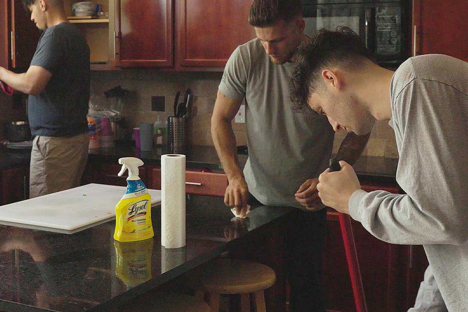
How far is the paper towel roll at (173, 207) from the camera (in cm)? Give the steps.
Endpoints: (172, 154), (172, 249)
True size ≈ 25.1 cm
Apparent size = 249 − 154 = 95 px
Focal length ≈ 650 px
Depth = focal length × true size ÷ apparent size = 650 × 25.1 ÷ 95 = 171.7 cm
